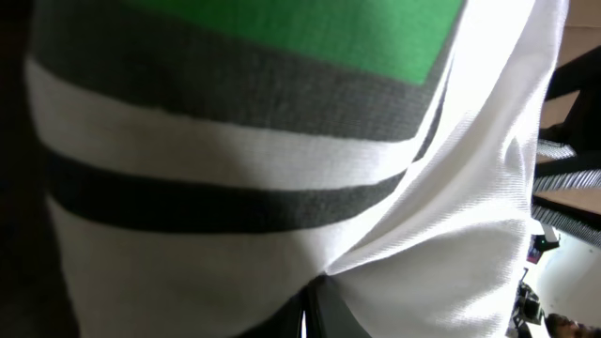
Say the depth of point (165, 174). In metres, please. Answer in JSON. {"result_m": 0.06}
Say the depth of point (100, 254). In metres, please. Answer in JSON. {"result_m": 0.07}
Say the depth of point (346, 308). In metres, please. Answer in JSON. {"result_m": 0.06}
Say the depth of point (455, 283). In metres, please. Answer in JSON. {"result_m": 0.11}
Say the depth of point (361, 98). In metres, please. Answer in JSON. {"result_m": 0.06}
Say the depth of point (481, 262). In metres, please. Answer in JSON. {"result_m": 0.11}
